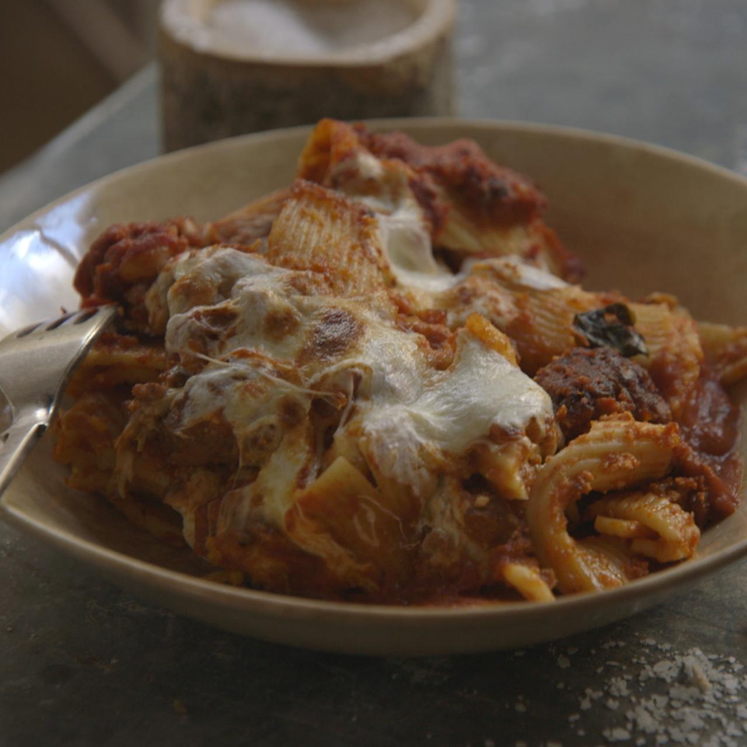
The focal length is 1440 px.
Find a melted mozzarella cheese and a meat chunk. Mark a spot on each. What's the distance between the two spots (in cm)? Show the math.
Melted mozzarella cheese: pixel (285, 372), depth ≈ 33.8 cm
Meat chunk: pixel (600, 389), depth ≈ 35.4 cm
Difference across the image ≈ 7.7 cm
Depth difference = 35.4 - 33.8 = 1.6 cm
Distance = √(difference across the image² + depth difference²) = √(7.7² + 1.6²) = 7.9 cm
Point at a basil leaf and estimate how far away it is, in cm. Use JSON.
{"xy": [610, 330], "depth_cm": 38.8}
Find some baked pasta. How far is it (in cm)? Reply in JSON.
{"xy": [400, 392], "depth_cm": 33.4}
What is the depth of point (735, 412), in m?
0.40
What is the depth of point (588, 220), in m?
0.48
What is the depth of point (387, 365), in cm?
33.8
